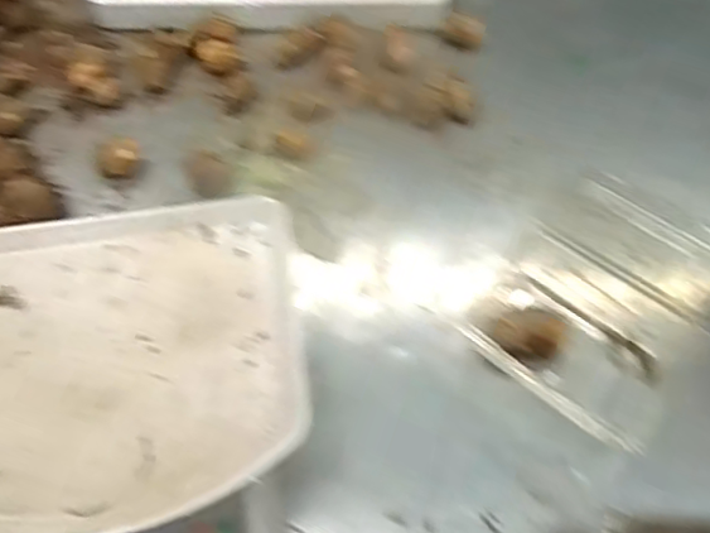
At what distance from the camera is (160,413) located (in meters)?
0.514

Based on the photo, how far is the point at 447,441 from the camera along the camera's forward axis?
24.88 inches

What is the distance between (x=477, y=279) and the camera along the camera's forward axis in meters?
0.708

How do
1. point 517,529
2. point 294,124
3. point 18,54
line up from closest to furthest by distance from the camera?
point 517,529 → point 294,124 → point 18,54

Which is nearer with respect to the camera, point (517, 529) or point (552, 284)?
point (517, 529)

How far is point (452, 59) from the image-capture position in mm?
829

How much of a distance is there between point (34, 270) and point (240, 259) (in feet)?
0.541

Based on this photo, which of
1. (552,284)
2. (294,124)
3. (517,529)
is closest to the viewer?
(517,529)

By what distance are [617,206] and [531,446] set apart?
268 mm

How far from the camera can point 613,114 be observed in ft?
2.783

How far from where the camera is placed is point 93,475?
0.495 meters

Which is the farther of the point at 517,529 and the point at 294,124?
the point at 294,124

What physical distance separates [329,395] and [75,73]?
47.7cm

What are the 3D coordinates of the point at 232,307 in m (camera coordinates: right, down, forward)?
(-0.095, 0.028, 0.551)

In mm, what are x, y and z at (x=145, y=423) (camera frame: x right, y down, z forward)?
(-146, 104, 511)

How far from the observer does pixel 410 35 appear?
2.736 feet

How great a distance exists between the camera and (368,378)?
2.158 ft

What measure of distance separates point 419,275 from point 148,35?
1.493 ft

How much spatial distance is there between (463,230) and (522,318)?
127 millimetres

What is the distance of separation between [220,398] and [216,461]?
4.2 centimetres

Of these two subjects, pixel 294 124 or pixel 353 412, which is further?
pixel 294 124

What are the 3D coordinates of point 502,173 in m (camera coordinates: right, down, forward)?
(0.153, -0.101, 0.756)

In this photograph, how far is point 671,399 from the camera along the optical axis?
0.659m
